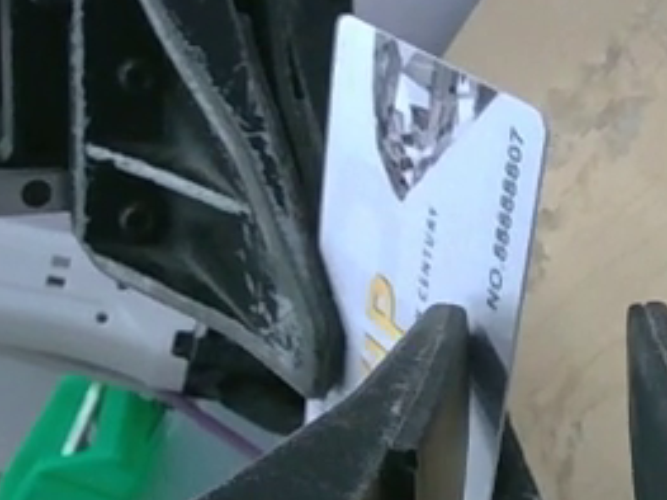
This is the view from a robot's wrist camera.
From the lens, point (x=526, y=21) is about 0.689 meters away.
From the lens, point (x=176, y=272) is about 0.227 meters away.
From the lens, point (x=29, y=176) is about 0.243 meters away.
